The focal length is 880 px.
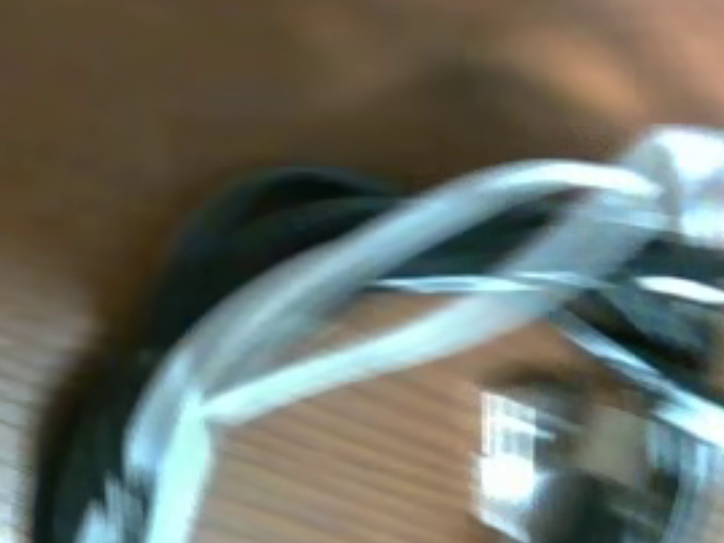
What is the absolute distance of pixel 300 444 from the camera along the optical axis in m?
0.142

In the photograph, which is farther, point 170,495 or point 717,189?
point 717,189

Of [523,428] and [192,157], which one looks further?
[523,428]

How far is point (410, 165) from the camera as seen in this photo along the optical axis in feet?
0.460

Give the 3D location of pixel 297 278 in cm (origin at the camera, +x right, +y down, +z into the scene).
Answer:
(-1.0, 0.1, 12.6)

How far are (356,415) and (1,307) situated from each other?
6.0 centimetres

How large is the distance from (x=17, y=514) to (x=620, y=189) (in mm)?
105

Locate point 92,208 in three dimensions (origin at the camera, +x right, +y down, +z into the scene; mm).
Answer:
(-38, -9, 121)

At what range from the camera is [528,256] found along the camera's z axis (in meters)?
0.139

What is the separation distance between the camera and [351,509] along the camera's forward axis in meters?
0.148

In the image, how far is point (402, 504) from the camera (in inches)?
6.00

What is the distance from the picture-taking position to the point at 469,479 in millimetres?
157

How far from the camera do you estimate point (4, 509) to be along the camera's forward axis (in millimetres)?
124

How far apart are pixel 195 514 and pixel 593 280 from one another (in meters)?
0.073

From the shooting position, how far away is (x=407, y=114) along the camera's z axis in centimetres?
13.8

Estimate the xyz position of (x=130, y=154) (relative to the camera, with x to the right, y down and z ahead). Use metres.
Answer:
(-0.033, -0.017, 0.122)

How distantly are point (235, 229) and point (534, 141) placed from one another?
0.168 feet

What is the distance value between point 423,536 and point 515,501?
18 mm

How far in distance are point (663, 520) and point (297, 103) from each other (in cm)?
10.0

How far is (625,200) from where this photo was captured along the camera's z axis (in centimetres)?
14.5

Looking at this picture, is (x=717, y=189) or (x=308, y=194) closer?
(x=308, y=194)
